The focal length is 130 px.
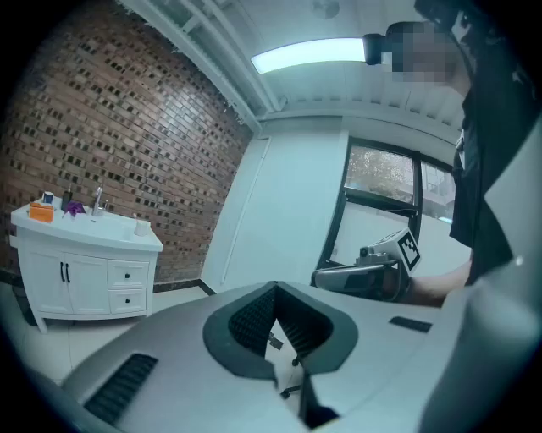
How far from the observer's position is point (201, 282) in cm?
158.7

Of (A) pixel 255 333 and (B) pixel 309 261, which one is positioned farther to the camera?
(B) pixel 309 261

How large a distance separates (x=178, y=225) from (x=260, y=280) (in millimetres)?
1083

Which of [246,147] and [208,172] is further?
[246,147]

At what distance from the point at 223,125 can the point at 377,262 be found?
1.900 metres

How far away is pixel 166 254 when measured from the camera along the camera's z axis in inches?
45.27

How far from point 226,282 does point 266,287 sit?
1.625 metres

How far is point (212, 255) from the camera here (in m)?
1.609

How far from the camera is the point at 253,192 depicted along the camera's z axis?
5.111ft

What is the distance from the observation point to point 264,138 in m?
1.706

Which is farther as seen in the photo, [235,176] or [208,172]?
[235,176]

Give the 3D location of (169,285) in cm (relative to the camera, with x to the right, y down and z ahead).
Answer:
(-126.2, 81.8, 120.1)

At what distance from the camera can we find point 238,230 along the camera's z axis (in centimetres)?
151.9

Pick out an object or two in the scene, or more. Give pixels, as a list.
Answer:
- vanity (85,254)
- pale cup (141,227)

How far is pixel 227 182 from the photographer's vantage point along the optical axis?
1.688 m

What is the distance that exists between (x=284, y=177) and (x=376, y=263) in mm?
1367

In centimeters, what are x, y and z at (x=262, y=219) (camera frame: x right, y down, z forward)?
(-12.7, 1.1, 142.5)

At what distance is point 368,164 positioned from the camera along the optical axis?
1.293 metres
